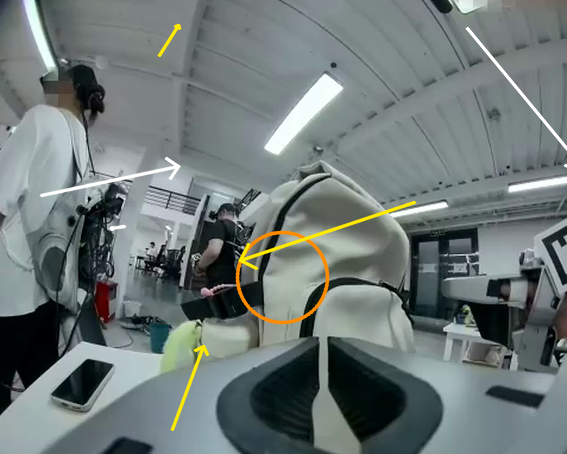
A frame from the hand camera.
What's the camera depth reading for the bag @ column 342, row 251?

21 centimeters

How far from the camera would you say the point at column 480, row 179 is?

190 centimeters

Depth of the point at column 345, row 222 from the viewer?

22 centimeters

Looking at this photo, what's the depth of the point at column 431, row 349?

189 centimeters

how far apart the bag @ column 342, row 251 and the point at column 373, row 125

216 centimeters

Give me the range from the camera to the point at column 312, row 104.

144 centimeters

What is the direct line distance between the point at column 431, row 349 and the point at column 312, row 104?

379 centimeters

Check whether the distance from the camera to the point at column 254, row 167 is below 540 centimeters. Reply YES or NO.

YES

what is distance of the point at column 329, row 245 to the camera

20 centimeters

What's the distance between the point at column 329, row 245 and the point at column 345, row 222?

4 centimeters

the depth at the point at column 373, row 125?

176 centimeters

